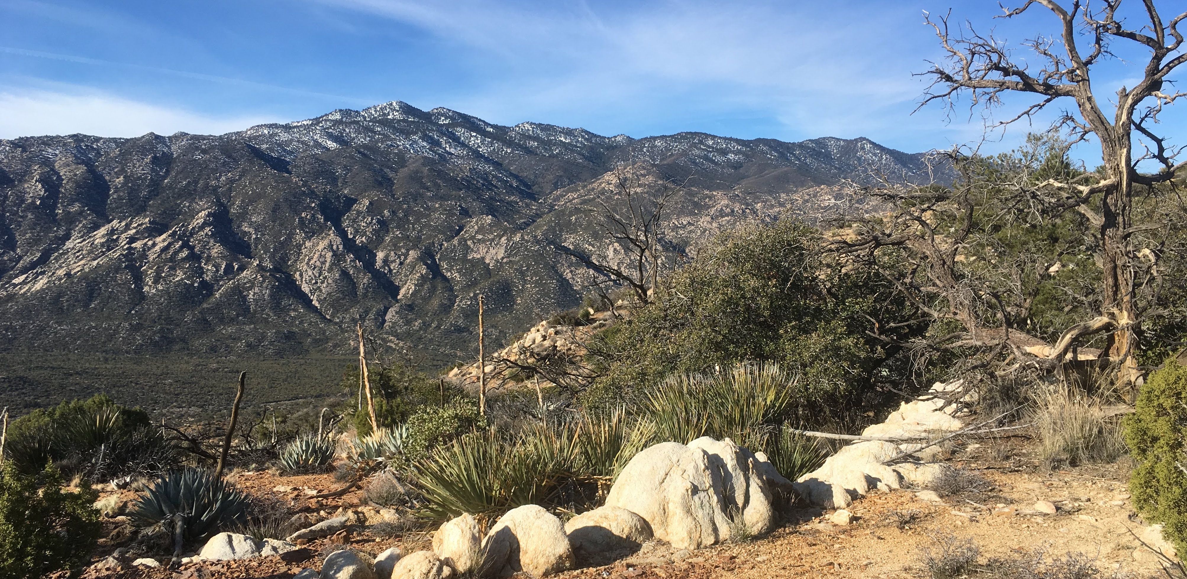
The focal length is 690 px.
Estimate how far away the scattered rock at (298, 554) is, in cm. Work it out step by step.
Edges: (281, 559), (312, 551)
True span ≈ 27.8 cm
Span in the image = √((312 − 281)² + (559 − 551)²) = 32 px
Depth = focal length × true span ÷ span in the image = 690 × 27.8 ÷ 32 = 599.4 cm
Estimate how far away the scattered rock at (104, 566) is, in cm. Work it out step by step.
Edges: (83, 578), (118, 561)
True span ≈ 30.0 cm
Span in the image = √((118 − 83)² + (578 − 561)²) = 39 px
Depth = focal length × true span ÷ span in the image = 690 × 30.0 ÷ 39 = 530.8 cm
